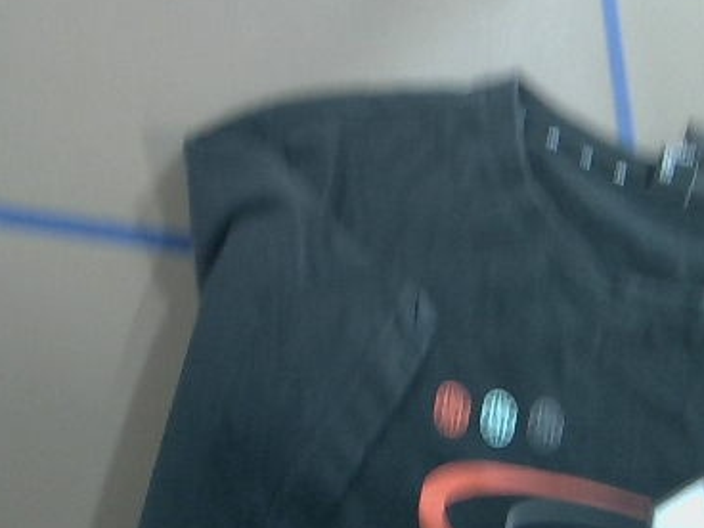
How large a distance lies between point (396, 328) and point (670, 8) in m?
0.288

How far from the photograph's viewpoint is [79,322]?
1.262ft

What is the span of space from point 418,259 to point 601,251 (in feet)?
0.336

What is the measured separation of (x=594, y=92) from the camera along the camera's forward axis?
514 millimetres

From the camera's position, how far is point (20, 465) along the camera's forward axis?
1.176 ft

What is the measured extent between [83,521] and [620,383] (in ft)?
0.836

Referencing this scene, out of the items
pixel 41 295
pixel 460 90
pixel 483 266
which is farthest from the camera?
pixel 460 90

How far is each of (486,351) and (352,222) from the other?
8.6cm

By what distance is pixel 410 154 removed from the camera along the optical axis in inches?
17.59

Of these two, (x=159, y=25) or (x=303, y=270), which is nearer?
(x=303, y=270)

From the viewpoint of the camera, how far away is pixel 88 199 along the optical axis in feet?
1.325

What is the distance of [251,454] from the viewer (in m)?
0.370

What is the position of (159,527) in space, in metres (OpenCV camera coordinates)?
(-0.075, 0.103, 0.349)

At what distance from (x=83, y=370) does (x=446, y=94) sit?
0.238 m

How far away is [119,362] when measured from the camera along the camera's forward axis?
385 mm

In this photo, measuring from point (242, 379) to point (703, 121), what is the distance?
12.53 inches

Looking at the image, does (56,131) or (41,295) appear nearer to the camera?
(41,295)

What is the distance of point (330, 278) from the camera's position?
0.410 metres

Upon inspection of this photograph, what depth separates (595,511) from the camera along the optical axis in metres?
0.418

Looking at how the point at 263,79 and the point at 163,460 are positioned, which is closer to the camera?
the point at 163,460

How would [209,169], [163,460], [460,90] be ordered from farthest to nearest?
[460,90] → [209,169] → [163,460]

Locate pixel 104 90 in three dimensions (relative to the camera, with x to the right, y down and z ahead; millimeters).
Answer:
(-122, -85, 424)

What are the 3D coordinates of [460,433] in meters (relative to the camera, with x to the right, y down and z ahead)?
(0.047, 0.075, 0.410)
